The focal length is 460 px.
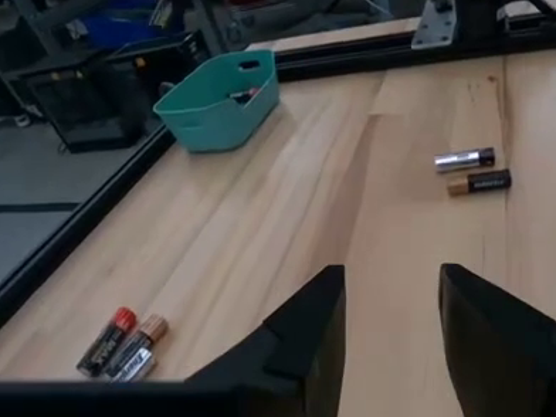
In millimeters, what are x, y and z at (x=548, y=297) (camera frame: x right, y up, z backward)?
(158, -52, -249)

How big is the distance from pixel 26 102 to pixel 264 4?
1.892 meters

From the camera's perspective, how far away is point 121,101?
9.139 ft

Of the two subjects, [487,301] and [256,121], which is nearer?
[487,301]

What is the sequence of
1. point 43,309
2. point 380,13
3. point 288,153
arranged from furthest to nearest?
point 380,13 → point 288,153 → point 43,309

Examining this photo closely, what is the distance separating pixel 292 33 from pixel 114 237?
3.254m

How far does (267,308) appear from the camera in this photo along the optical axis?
32.1 cm

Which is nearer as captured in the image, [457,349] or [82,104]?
[457,349]

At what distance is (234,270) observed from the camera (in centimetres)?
36.5

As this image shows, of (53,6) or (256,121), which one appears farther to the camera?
(53,6)

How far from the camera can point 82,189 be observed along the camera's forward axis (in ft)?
8.392

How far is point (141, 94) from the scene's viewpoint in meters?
2.606

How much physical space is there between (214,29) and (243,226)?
302.2cm

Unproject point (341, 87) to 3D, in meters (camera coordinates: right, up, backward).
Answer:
(0.080, 0.152, -0.570)

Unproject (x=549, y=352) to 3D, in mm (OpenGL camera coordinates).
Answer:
(38, -20, -59)

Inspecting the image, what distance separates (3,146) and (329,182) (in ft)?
12.148

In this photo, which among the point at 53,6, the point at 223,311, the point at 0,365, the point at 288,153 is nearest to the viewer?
the point at 223,311

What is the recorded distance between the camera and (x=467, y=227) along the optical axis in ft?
1.032

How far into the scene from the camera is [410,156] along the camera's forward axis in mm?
406

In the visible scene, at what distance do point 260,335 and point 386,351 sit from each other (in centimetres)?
21.2

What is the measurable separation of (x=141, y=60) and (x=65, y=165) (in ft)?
2.869

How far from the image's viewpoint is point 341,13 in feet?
10.993

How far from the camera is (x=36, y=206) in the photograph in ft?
8.426
